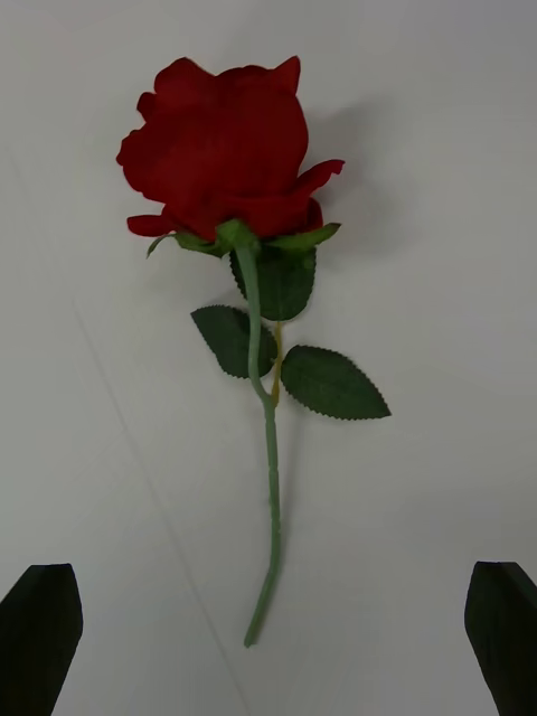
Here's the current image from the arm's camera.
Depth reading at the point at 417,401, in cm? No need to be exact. 21cm
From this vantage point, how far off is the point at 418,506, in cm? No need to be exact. 22cm
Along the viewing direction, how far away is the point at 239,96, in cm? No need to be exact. 15cm
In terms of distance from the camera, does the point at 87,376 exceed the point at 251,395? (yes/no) yes
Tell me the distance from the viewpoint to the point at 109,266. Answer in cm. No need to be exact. 27cm
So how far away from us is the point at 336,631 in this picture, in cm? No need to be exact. 25cm
